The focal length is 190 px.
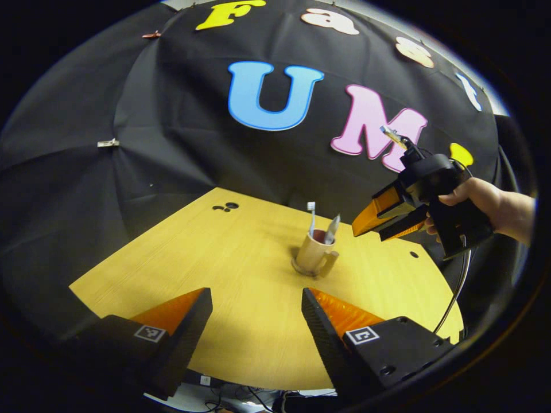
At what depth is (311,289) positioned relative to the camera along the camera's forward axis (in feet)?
0.467

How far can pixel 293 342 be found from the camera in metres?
0.245

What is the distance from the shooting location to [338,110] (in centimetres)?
52.8

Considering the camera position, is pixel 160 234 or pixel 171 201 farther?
pixel 171 201

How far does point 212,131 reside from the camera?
2.115ft

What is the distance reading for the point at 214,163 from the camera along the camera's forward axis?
0.729m

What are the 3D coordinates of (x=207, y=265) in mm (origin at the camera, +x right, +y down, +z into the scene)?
(-156, 155, 385)

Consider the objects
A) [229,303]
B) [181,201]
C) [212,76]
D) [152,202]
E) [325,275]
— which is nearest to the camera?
[229,303]

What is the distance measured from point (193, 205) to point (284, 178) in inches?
14.84

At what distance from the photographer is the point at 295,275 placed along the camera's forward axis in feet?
1.412

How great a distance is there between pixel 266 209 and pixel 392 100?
724 mm

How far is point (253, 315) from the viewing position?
29.2cm

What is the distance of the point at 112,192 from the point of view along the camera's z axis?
0.513 meters

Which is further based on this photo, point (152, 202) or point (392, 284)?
point (152, 202)

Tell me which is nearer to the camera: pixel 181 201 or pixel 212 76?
pixel 212 76

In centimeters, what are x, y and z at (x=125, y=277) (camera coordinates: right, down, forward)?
(-30.4, 16.7, 25.7)

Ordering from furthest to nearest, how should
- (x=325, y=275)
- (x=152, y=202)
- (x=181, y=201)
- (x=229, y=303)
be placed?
(x=181, y=201)
(x=152, y=202)
(x=325, y=275)
(x=229, y=303)

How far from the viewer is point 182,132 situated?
0.637 m

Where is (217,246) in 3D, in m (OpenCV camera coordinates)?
(-0.154, 0.120, 0.460)

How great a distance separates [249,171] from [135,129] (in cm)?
53.3

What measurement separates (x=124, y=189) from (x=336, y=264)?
84.4 cm

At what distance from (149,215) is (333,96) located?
36.02 inches

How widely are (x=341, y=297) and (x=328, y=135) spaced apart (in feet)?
1.876
